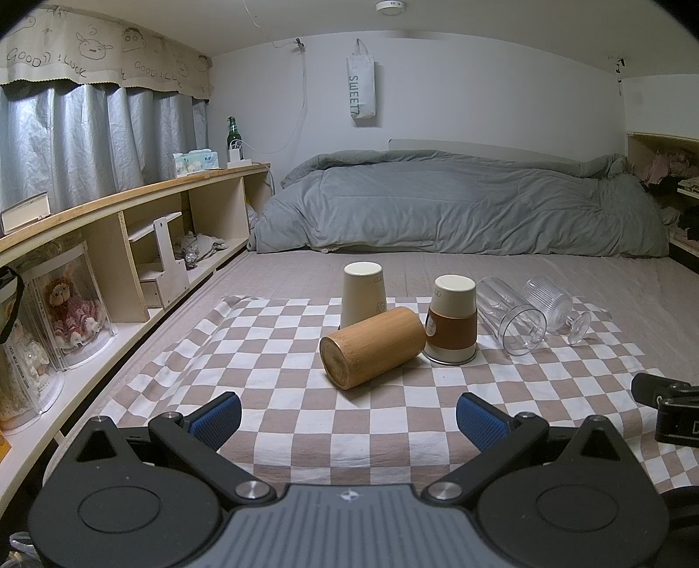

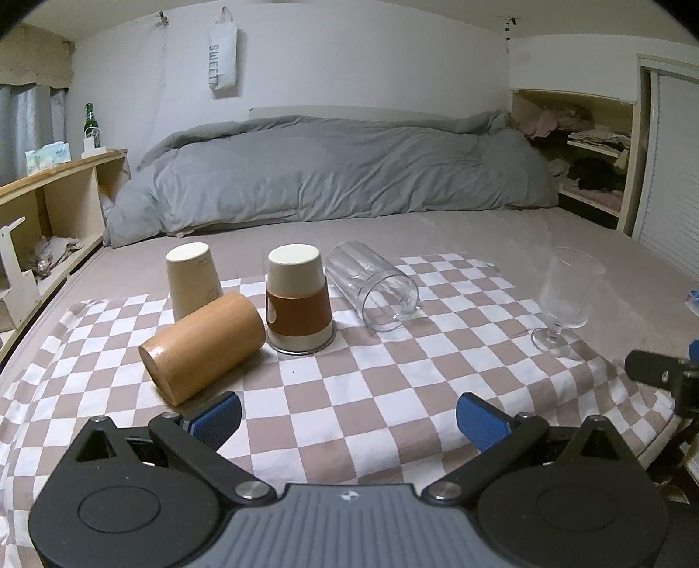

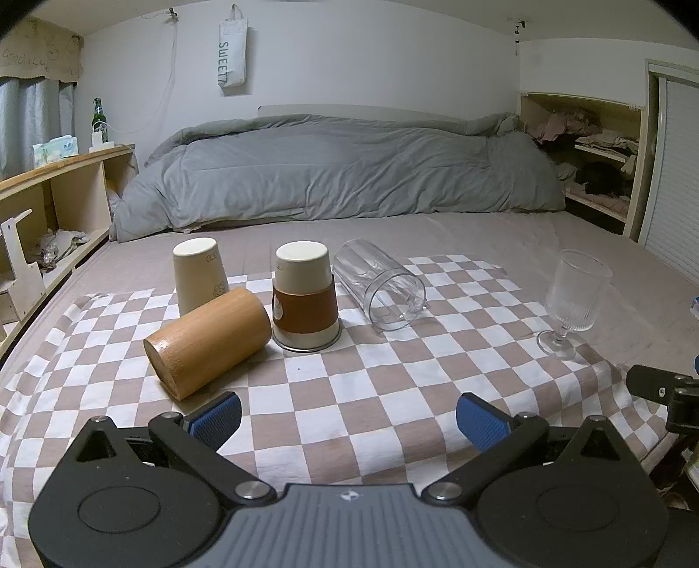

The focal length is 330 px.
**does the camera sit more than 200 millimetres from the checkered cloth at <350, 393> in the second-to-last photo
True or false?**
True

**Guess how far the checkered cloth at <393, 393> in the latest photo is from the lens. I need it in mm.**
Estimated at 302 millimetres.

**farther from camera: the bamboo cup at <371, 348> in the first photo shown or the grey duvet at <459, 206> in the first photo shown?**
The grey duvet is deeper.

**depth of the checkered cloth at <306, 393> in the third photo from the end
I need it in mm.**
It's about 385 millimetres away.

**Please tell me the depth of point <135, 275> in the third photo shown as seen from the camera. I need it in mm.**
I'd say 641 millimetres.

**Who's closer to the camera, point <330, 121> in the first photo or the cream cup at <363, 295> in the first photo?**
It's the cream cup at <363, 295> in the first photo.

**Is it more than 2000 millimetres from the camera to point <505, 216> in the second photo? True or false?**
False

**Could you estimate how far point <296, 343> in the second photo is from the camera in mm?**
351 millimetres, roughly.

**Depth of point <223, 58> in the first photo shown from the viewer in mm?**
Roughly 1120 millimetres.

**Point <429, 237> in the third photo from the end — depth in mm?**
The camera is 1091 millimetres from point <429, 237> in the third photo from the end.

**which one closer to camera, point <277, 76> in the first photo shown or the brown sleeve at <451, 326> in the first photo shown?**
That would be the brown sleeve at <451, 326> in the first photo shown.

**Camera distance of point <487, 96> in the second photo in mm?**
About 1319 millimetres.

